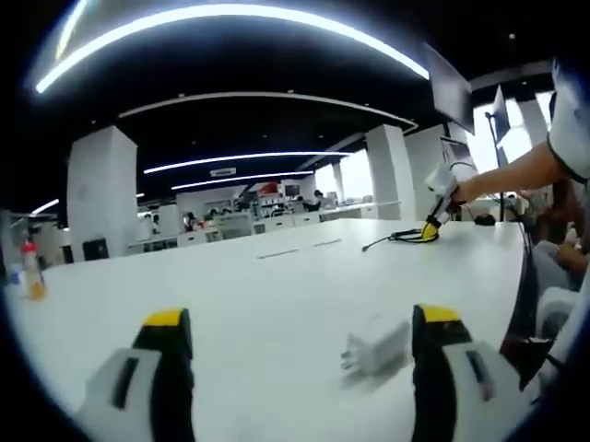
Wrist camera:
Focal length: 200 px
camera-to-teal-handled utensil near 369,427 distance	No teal-handled utensil in view
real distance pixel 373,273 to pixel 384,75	11.2 feet
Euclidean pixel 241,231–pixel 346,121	11.7 feet
